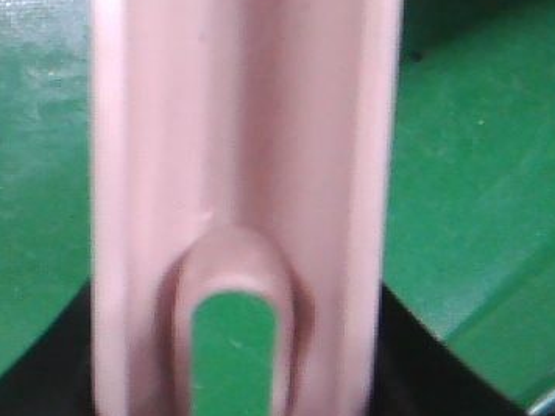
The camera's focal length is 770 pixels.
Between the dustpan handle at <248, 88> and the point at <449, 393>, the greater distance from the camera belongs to the dustpan handle at <248, 88>.
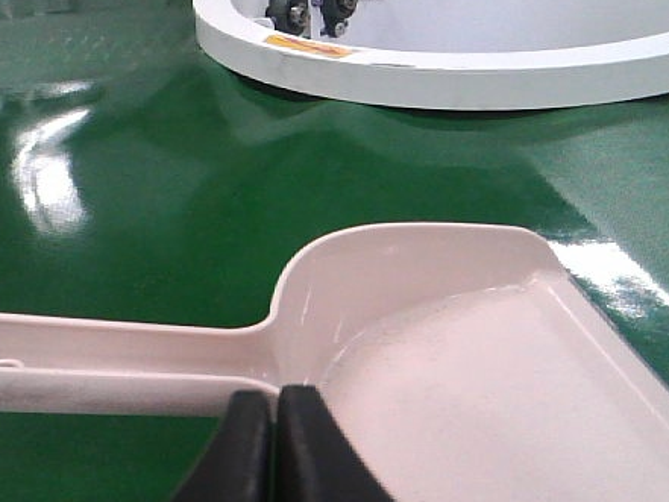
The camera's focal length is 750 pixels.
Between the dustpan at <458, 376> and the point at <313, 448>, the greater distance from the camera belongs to the dustpan at <458, 376>.
